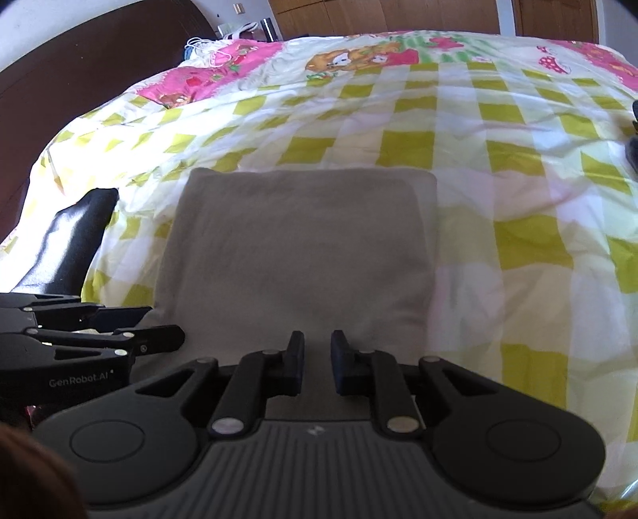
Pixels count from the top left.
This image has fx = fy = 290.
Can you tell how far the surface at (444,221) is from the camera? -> Depth: 19.5 cm.
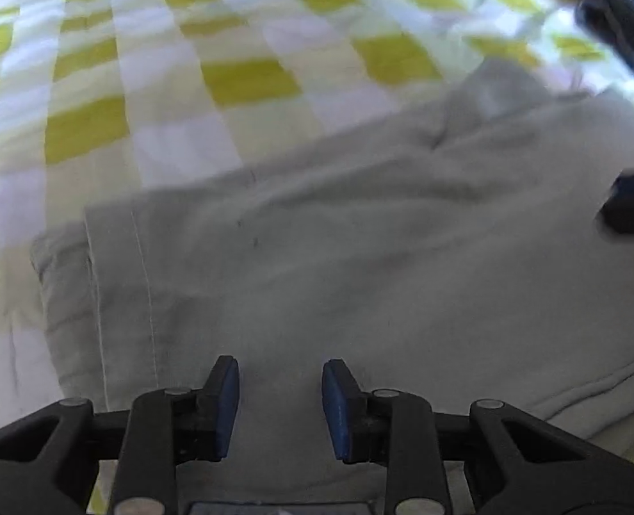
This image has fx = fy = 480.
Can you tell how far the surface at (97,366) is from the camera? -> Depth: 15.5 cm.
